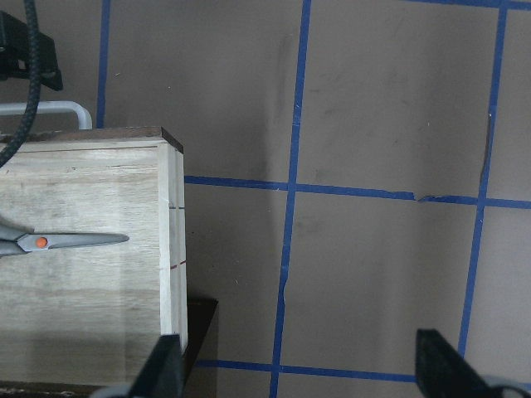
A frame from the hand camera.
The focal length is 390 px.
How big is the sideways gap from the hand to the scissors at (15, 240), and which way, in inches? Around 10.1 inches left.
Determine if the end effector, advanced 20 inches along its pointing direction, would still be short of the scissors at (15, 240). No.
